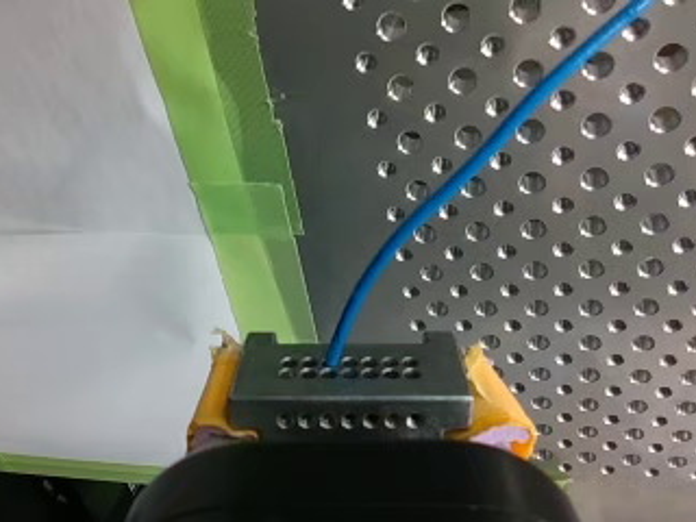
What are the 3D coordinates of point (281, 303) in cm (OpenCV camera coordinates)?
(-3.1, 2.0, 30.0)

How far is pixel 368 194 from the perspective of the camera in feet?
0.824

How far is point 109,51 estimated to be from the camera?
23.7 cm

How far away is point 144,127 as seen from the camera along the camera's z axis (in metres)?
0.254

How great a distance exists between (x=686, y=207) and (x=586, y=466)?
0.160 metres

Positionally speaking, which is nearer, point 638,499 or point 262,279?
point 262,279

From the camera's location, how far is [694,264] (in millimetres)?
241

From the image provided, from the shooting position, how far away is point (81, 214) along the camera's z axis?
0.297 metres

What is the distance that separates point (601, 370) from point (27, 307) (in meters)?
0.296

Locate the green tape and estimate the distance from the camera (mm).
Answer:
(249,218), 271 mm

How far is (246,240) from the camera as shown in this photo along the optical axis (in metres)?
0.279

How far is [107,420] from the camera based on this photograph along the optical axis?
0.407 metres

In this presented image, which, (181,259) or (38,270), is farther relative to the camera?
(38,270)

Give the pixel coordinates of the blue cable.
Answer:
(425,212)

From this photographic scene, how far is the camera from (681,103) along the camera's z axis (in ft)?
0.673

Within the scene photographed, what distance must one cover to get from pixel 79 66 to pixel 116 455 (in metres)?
0.282

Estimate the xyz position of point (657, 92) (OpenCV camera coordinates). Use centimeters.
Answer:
(9.5, -5.2, 20.5)

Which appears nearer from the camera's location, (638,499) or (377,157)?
(377,157)

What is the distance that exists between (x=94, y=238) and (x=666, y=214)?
241mm
